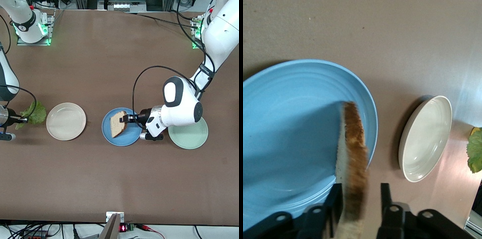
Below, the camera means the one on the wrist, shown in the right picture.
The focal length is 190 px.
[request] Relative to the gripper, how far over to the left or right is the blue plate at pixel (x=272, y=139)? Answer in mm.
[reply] Left 94 millimeters
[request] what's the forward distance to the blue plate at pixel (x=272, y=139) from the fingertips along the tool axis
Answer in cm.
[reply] 3.6 centimeters
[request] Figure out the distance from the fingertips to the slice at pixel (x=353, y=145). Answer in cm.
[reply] 4.4 centimeters
